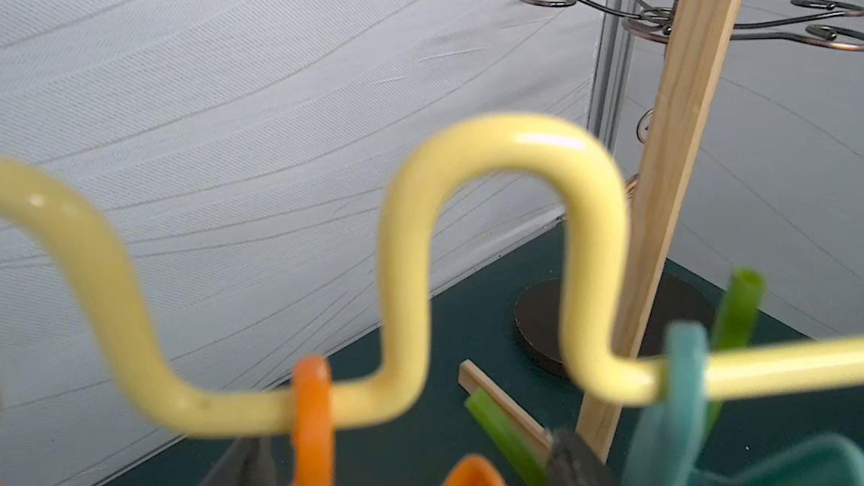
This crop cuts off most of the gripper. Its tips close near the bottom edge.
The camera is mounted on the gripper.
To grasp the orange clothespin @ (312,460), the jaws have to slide left.
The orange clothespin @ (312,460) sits 8.0 cm from the camera.
